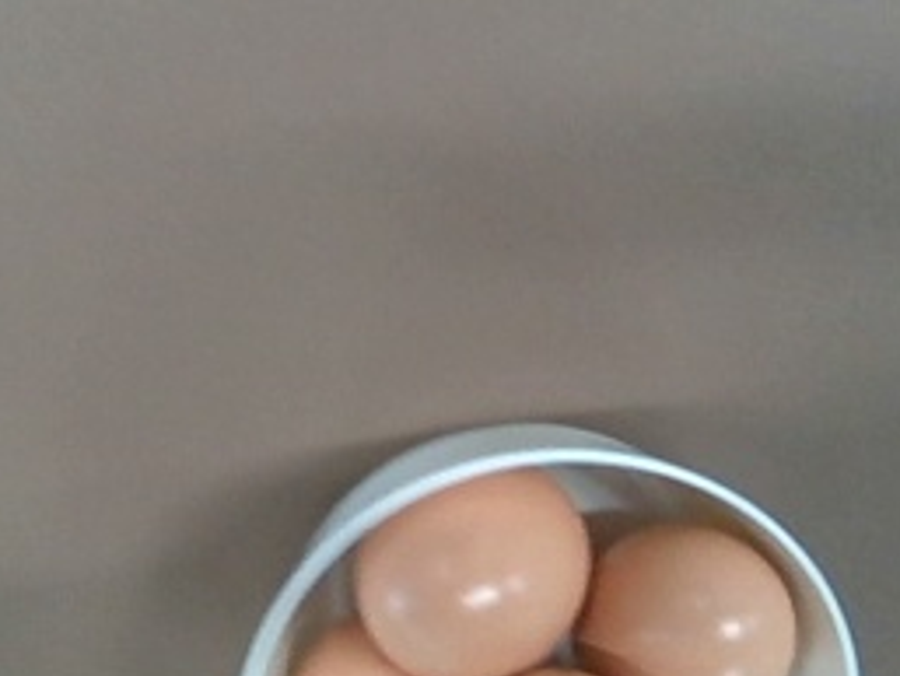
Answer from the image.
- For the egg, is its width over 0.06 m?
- No
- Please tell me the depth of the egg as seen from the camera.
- Around 0.241 m
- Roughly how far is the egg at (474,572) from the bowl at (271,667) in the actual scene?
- Around 0.050 m
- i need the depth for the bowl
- Around 0.265 m
